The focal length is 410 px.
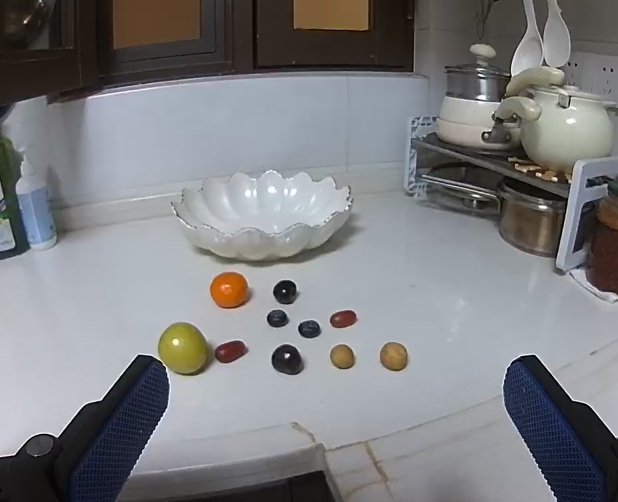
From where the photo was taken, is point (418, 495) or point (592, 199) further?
point (592, 199)

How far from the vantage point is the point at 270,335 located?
43.2cm

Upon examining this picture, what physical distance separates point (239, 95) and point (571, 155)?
1.887 ft

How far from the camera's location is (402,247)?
61.5 centimetres

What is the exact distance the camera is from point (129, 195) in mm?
738

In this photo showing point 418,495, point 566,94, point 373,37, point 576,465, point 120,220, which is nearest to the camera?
point 576,465

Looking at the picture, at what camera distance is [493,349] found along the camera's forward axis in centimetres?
39.0

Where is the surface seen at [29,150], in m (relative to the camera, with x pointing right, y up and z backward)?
(-0.539, 0.185, -0.639)

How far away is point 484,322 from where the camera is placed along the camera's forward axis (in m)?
0.435

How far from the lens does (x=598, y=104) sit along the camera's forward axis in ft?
1.533

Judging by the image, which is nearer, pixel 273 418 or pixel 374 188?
pixel 273 418

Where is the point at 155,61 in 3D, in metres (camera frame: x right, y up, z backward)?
(-0.335, 0.402, -0.772)

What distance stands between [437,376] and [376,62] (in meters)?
0.699

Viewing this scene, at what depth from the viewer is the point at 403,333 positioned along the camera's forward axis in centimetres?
42.6

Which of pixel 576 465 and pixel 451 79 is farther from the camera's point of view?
pixel 451 79

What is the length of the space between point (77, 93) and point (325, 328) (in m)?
0.632

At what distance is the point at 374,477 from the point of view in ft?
0.878

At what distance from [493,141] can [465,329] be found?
14.44 inches

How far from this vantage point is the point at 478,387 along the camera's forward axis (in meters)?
0.342

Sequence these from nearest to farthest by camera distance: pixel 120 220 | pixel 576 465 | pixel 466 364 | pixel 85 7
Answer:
pixel 576 465
pixel 466 364
pixel 85 7
pixel 120 220

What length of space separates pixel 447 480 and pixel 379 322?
0.212 meters

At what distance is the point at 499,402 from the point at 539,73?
1.526 feet

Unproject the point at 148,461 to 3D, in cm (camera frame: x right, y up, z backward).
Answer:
(-12.9, -16.6, -27.7)
